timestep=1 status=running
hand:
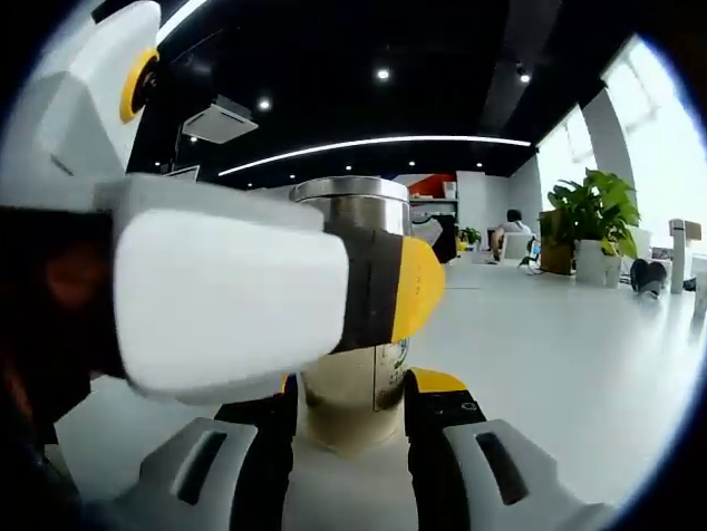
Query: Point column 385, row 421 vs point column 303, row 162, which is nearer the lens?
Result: point column 385, row 421
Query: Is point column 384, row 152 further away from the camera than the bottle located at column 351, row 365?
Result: yes
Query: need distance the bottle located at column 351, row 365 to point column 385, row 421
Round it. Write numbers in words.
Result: four centimetres
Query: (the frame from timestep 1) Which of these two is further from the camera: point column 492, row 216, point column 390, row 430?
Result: point column 492, row 216
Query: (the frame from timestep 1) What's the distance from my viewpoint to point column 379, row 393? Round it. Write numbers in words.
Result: nine centimetres
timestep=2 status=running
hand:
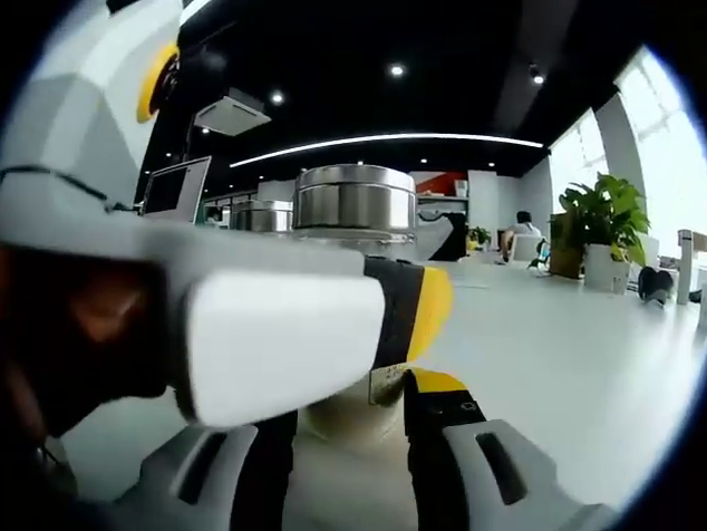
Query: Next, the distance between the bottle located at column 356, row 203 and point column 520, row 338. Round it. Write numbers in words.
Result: twenty-four centimetres
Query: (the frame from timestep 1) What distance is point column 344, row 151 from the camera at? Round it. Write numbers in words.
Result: four hundred sixty-eight centimetres
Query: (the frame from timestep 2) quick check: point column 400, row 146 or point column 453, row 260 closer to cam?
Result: point column 453, row 260
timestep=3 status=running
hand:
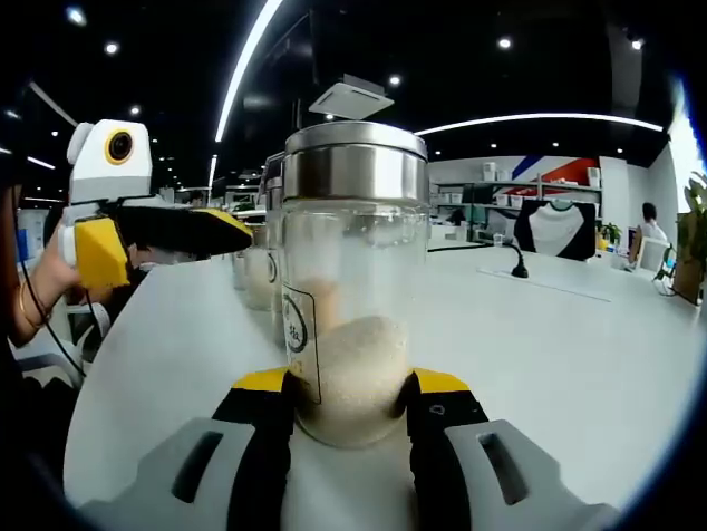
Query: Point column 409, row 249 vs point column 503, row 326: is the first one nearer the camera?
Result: yes
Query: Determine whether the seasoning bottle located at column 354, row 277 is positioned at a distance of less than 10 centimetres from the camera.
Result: yes
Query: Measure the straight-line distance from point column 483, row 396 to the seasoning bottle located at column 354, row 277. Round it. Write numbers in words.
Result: eleven centimetres
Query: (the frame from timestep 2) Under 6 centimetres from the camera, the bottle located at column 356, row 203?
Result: no
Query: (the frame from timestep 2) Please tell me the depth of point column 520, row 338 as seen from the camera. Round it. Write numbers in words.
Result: twenty centimetres
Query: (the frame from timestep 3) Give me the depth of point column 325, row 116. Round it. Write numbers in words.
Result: three hundred forty-two centimetres
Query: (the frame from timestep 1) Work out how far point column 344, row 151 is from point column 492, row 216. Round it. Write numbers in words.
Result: three hundred fifty centimetres
